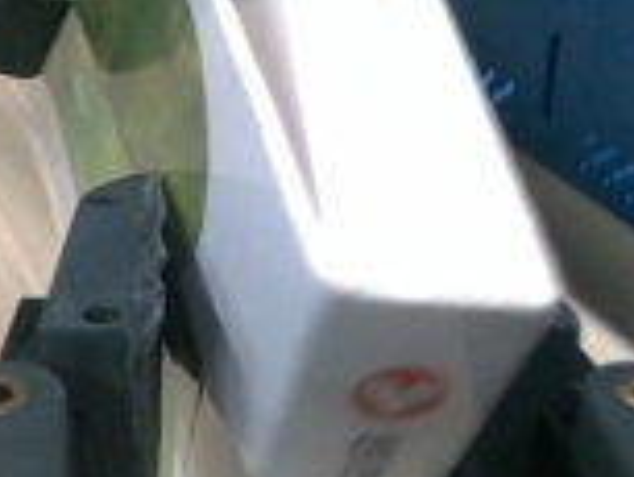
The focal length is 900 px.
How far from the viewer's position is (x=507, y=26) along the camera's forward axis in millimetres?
215

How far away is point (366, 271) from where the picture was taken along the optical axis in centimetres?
6.3

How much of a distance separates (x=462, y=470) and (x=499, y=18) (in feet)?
0.513

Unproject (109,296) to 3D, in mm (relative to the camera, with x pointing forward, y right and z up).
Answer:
(76, -18, -5)

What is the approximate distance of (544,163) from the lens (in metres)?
0.232

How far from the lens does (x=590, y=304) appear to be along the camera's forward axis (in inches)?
8.18

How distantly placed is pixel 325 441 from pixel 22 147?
21.8cm

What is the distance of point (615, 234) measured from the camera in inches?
8.62

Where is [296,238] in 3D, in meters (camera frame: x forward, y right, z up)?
(0.064, -0.002, 0.000)

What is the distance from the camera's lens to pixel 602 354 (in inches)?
7.84

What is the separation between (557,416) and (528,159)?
16.7 cm

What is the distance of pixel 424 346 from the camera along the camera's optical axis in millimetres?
66

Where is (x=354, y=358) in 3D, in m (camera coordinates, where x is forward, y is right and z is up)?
(0.066, 0.002, -0.009)

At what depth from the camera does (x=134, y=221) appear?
3.55 inches

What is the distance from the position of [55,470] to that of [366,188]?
0.029 metres

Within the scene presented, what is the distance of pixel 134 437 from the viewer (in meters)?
0.073
